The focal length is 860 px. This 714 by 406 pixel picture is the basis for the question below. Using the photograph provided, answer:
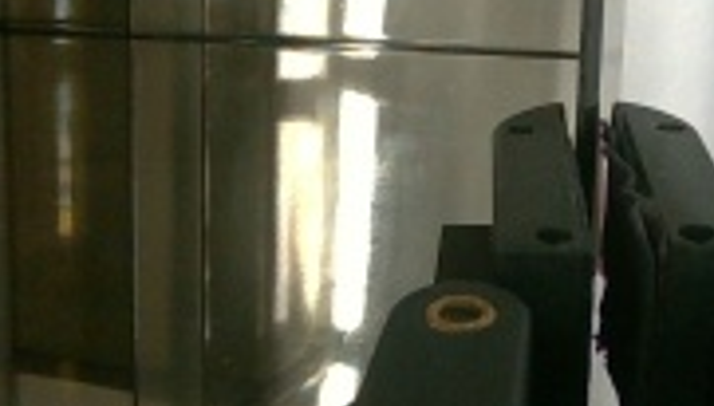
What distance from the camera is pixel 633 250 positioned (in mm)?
82

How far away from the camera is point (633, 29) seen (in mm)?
149

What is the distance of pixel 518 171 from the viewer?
0.092 meters

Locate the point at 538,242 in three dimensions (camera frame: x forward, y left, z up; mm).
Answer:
(78, -17, -4)

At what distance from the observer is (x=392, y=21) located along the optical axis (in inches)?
6.48

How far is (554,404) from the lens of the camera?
0.078 m

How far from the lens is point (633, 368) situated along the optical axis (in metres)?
0.079

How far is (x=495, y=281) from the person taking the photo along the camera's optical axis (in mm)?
78

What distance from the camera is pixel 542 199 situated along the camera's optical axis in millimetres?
86

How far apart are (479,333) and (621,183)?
3.1 cm

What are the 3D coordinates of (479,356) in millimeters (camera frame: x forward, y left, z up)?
(68, -10, -12)

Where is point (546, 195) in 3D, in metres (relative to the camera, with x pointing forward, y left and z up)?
(0.086, -0.019, 0.001)

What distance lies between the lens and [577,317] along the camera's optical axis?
77mm
